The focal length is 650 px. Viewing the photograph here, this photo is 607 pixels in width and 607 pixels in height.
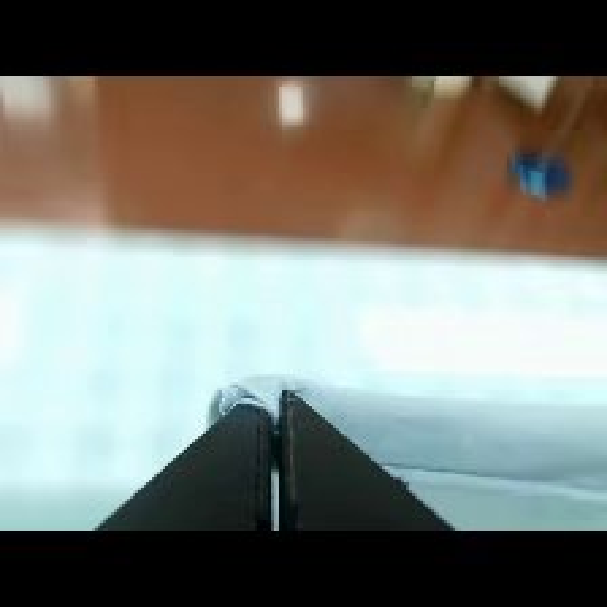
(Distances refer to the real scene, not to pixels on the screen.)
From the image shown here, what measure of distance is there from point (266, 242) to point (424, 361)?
26.9 centimetres

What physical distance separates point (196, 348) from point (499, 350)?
38.0 cm

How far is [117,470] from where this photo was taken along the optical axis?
637mm

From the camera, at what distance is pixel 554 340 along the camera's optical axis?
849 mm

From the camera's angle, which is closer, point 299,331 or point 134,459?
point 134,459

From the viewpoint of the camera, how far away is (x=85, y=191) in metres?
0.91

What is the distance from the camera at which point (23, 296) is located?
770mm

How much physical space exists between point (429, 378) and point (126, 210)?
1.521ft

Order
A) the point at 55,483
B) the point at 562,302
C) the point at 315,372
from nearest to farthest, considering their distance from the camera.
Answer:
the point at 55,483, the point at 315,372, the point at 562,302

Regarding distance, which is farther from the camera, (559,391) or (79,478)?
(559,391)

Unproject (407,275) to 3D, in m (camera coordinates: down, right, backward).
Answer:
(-0.053, 0.171, -0.890)

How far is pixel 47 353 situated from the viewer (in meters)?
0.72

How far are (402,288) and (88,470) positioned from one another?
462 mm

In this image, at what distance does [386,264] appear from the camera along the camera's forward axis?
90.0 centimetres

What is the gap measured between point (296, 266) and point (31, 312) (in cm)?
33.7

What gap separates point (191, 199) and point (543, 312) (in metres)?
0.51

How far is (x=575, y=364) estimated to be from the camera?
0.83 metres

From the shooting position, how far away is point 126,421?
0.67 meters

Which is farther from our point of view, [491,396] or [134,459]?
[491,396]

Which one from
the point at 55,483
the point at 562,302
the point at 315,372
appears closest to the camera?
the point at 55,483

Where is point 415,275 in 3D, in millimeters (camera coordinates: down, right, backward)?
(-53, 183, -893)

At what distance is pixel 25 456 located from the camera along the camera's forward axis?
2.104 feet

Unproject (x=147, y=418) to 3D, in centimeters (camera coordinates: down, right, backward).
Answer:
(10.9, -14.0, -67.9)
